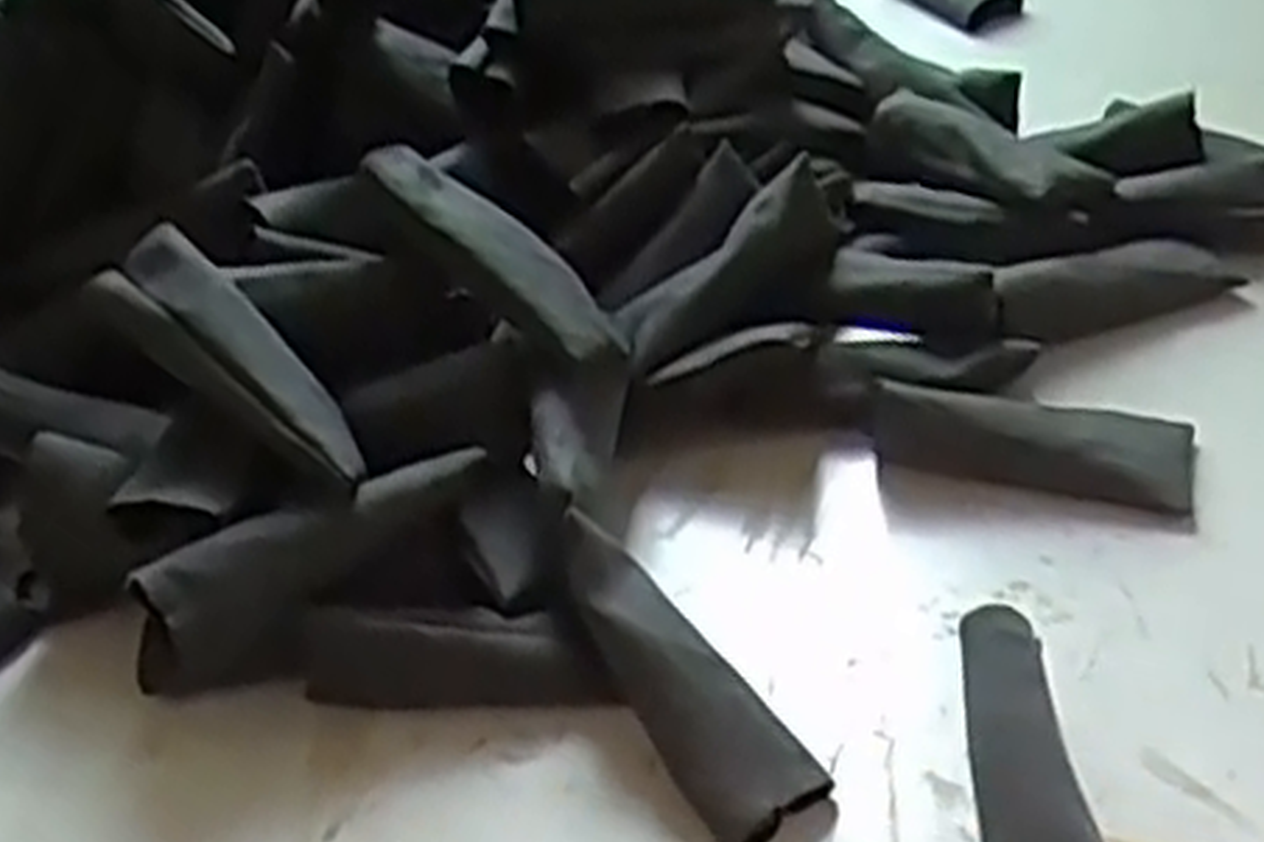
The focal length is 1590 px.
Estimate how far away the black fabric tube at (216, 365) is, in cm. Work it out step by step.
Edges: (124, 257), (362, 477)
Physical size: about 10.1 cm
Size in pixels = sqrt((362 - 124)^2 + (477 - 257)^2) = 324 px
Distance from the camera = focal length * physical size / size in pixels = 1590 * 10.1 / 324 = 49.6 cm
